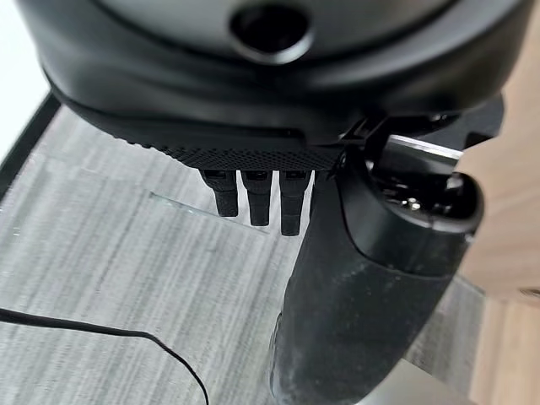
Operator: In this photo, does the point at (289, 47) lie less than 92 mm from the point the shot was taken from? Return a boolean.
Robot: true
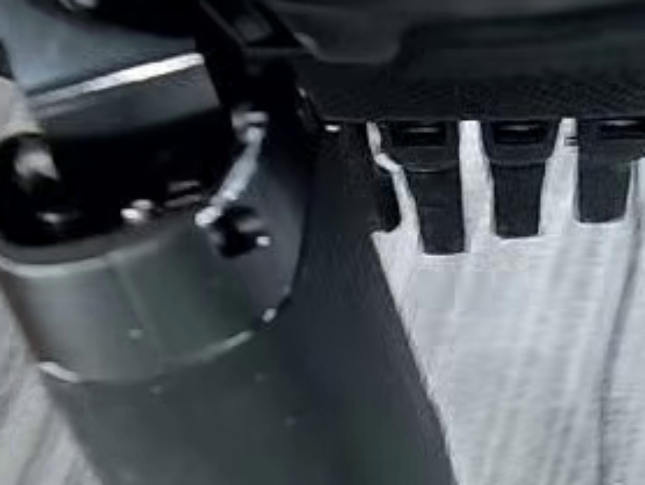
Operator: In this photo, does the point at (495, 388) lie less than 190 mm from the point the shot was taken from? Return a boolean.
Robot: false
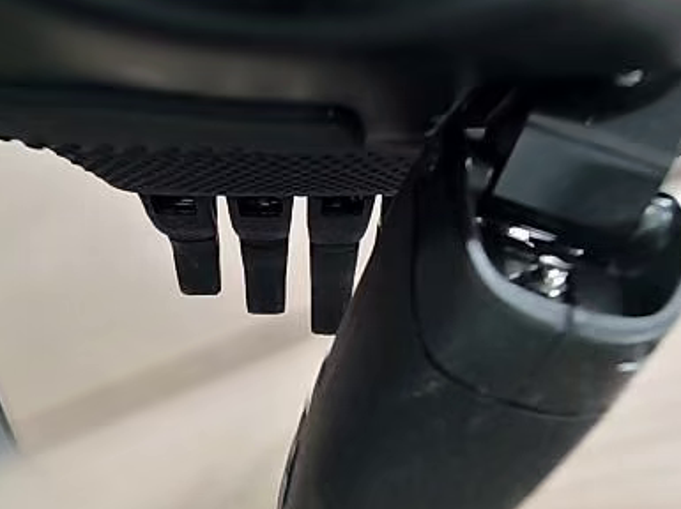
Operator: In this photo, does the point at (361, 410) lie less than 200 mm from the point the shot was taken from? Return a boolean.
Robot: true
